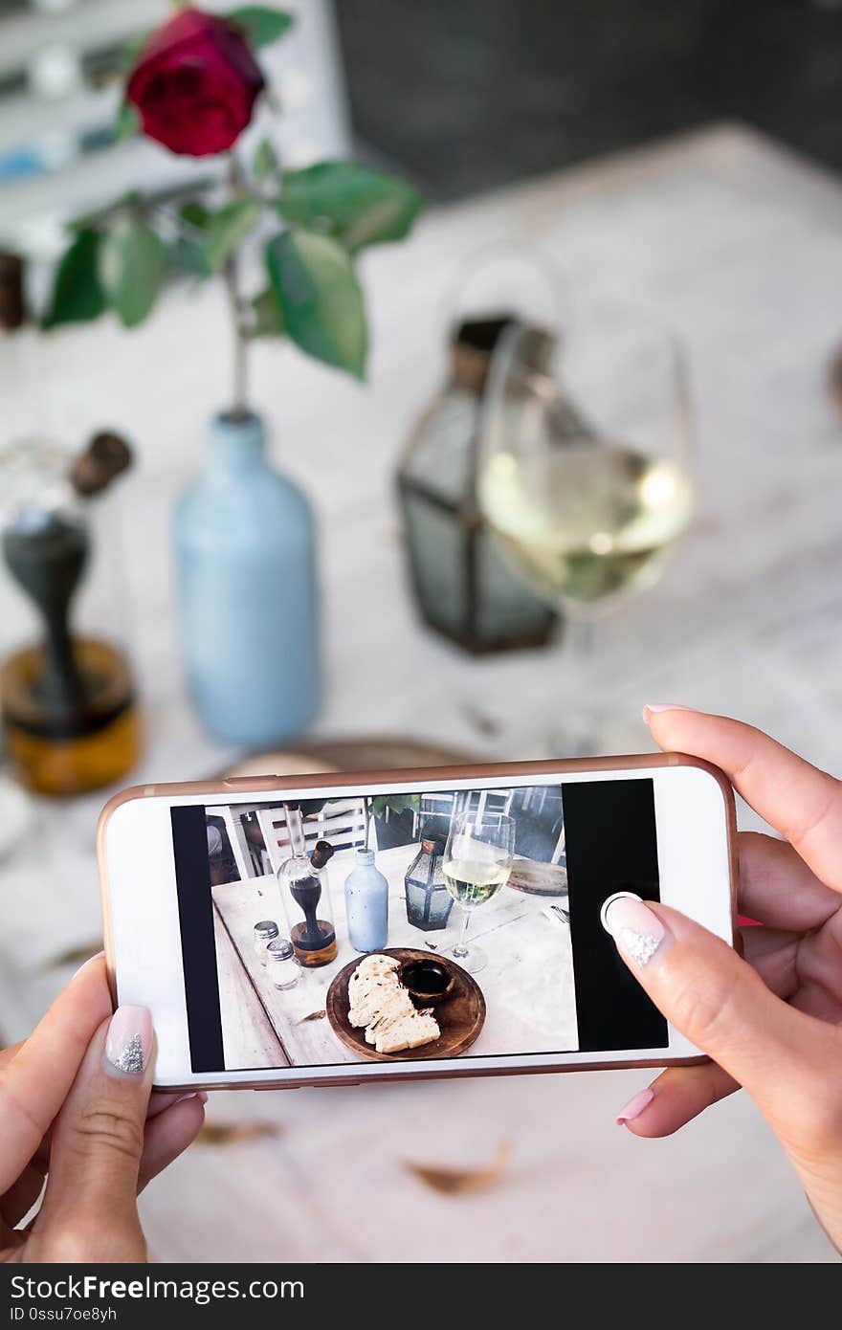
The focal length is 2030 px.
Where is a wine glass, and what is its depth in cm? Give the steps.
Pixel: (586, 474)
Edge pixels: (573, 753), (593, 310)
Span in the image = sqrt((593 - 573)**2 + (753 - 310)**2) = 443 px
Physical span ~ 16.0 cm
Distance = focal length * physical span / span in the image = 2030 * 16.0 / 443 = 73.3 cm
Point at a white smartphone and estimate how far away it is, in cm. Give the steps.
Pixel: (408, 919)
Edge pixels: (109, 945), (732, 887)
Span in the image = sqrt((732 - 109)**2 + (945 - 887)**2) = 626 px
Physical span ~ 16.3 cm
Distance = focal length * physical span / span in the image = 2030 * 16.3 / 626 = 52.9 cm
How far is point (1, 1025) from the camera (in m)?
0.632
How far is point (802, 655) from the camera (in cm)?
76.0
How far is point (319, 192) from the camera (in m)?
0.647
